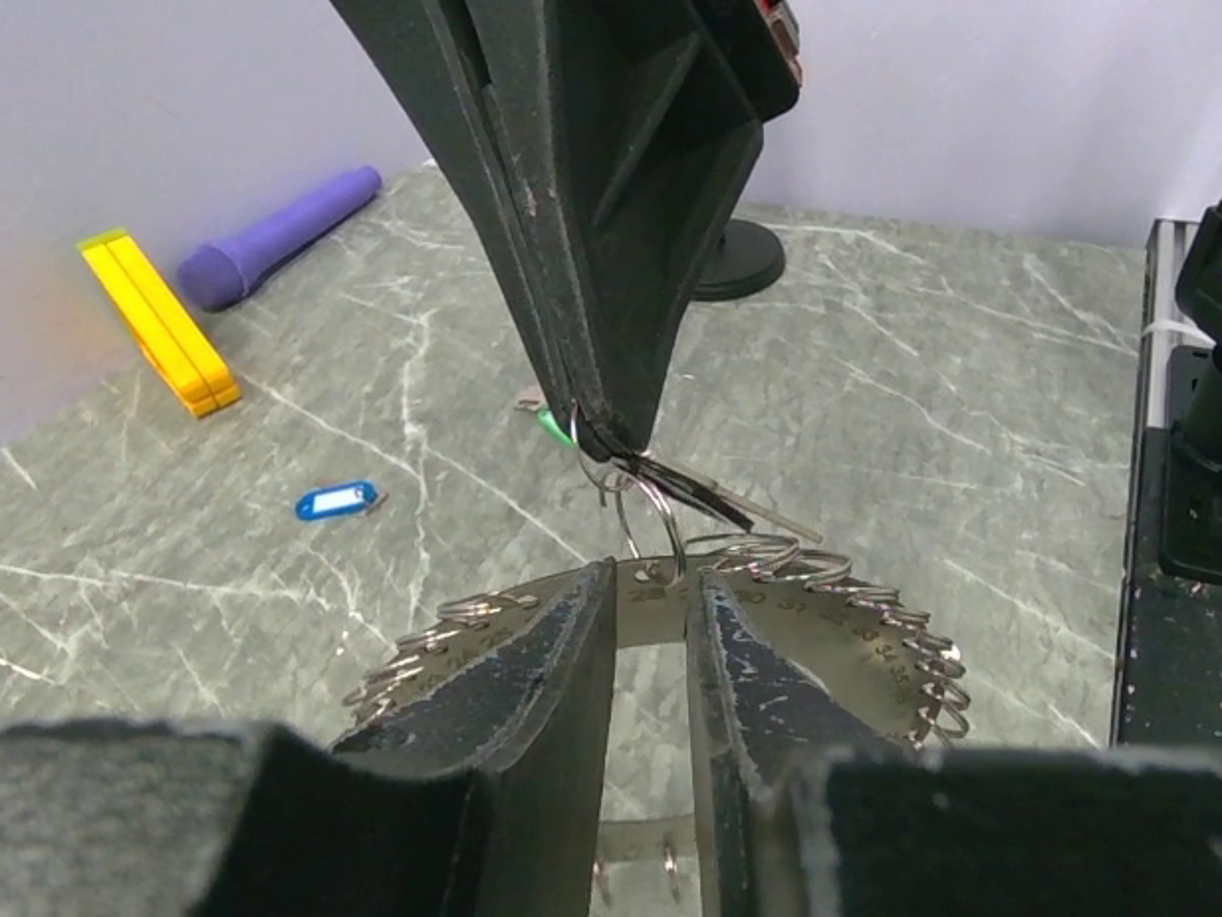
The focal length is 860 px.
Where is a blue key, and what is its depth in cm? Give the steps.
Location: (338, 503)
Edge pixels: (293, 510), (379, 492)
Size in pixels = sqrt((379 - 293)^2 + (510 - 492)^2) = 88 px
Physical size: about 5.2 cm
Distance = focal length * physical size / size in pixels = 860 * 5.2 / 88 = 50.8 cm
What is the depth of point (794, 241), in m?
0.714
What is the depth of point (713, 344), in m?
0.613
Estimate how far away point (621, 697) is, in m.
0.407
